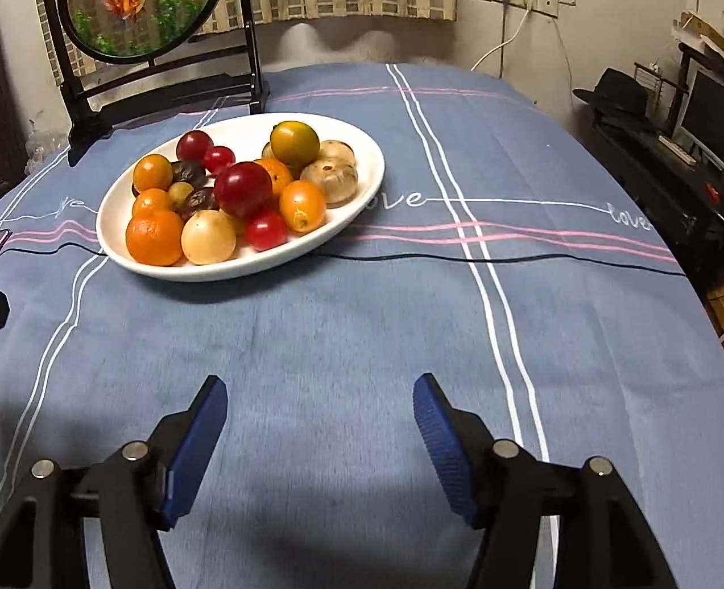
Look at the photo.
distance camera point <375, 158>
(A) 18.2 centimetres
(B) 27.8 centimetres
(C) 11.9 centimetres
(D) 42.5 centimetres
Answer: (B)
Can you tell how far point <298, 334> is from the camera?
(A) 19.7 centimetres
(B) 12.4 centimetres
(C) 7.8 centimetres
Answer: (A)
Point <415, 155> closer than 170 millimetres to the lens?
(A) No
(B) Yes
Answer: (A)
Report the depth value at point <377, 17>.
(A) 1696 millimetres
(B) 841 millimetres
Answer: (B)
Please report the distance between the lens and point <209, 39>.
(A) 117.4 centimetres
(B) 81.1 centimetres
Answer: (B)
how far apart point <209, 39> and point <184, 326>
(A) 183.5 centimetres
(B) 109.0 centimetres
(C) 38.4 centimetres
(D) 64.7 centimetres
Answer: (B)
